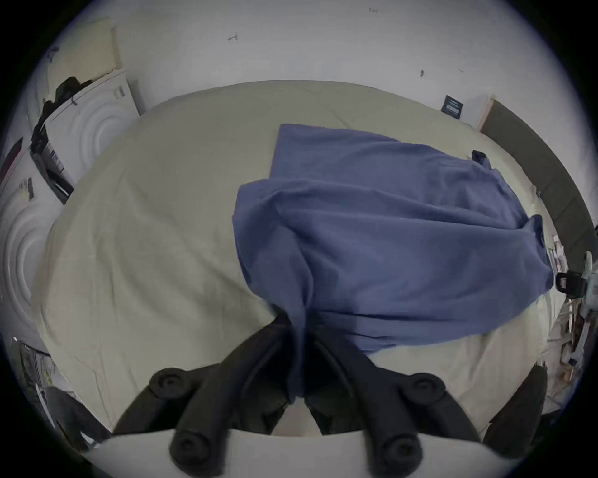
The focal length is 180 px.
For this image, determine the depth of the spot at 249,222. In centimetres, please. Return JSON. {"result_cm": 15.6}
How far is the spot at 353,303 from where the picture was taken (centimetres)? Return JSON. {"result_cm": 14.5}
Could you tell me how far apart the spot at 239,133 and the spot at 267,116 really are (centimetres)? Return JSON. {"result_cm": 8.4}
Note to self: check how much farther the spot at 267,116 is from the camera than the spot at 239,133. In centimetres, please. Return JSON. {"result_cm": 3.9}
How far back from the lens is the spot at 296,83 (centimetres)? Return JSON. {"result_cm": 53.3}
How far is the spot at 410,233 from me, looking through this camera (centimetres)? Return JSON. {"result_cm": 16.0}
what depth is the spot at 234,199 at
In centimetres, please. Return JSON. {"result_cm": 17.8}
